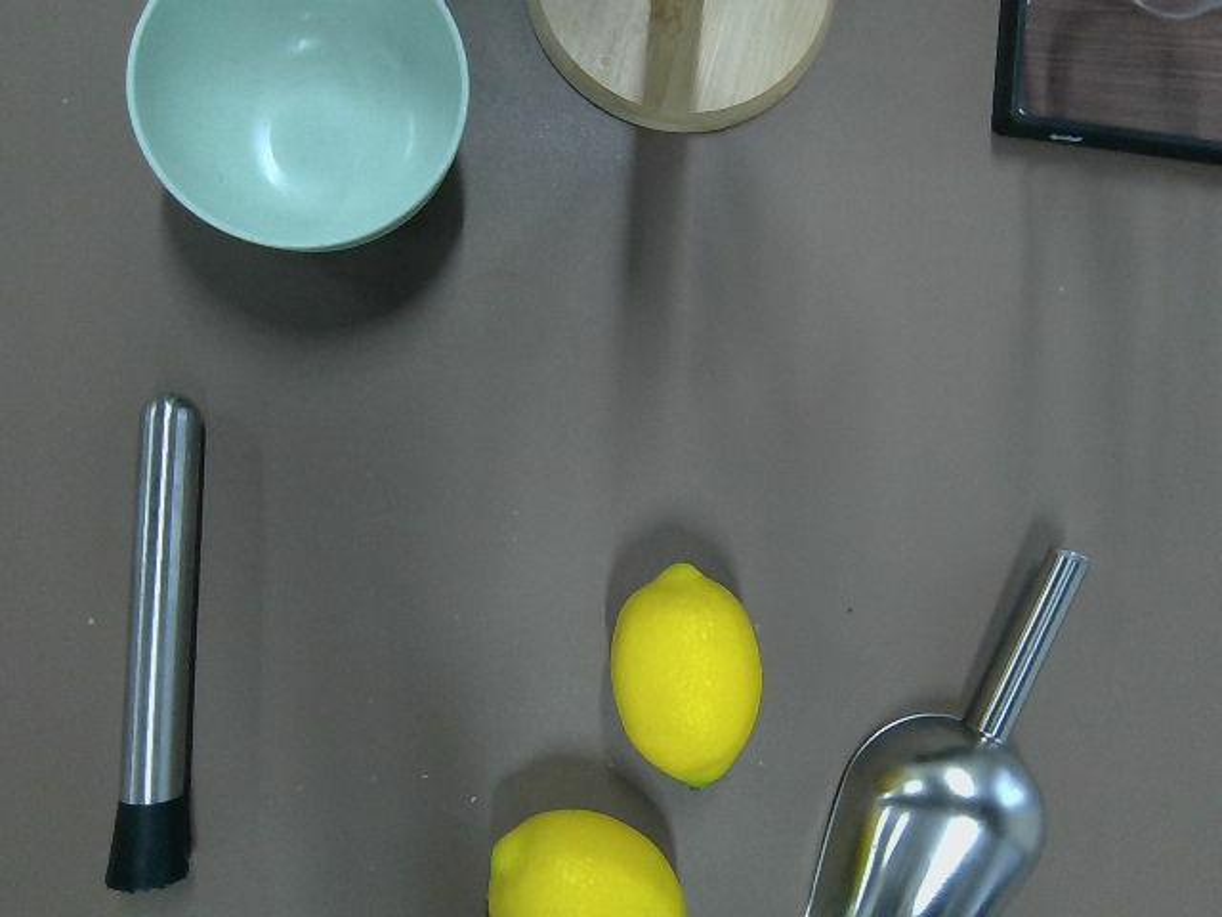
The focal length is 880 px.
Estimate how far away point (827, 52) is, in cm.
43.3
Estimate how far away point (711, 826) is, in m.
0.41
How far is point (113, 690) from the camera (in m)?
0.39
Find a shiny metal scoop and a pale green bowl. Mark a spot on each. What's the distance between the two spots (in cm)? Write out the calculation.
Shiny metal scoop: pixel (936, 826), depth ≈ 39.6 cm
Pale green bowl: pixel (298, 123), depth ≈ 40.2 cm
Gap across the image ≈ 42.9 cm
Depth gap = 40.2 − 39.6 = 0.6 cm
Straight-line distance = √(gap across the image² + depth gap²) = √(42.9² + 0.6²) = 42.9 cm
